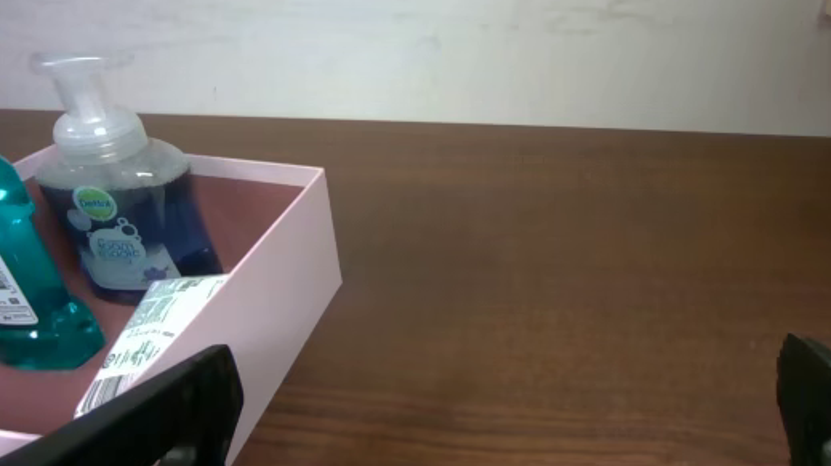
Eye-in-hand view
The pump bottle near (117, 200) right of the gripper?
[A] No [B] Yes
[A] No
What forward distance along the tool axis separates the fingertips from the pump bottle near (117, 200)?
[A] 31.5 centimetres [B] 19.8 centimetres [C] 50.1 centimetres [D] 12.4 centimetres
[B] 19.8 centimetres
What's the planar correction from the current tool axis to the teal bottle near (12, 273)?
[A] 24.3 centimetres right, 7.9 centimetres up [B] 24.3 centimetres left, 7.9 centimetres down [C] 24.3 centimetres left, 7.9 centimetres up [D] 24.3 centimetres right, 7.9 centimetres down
[B] 24.3 centimetres left, 7.9 centimetres down
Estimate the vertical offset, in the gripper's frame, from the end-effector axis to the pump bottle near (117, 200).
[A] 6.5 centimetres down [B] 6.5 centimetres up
[A] 6.5 centimetres down
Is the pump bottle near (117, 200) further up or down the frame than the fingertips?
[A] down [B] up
[B] up
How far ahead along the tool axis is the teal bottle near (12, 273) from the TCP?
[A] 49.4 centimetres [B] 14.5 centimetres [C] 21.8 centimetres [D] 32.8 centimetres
[B] 14.5 centimetres
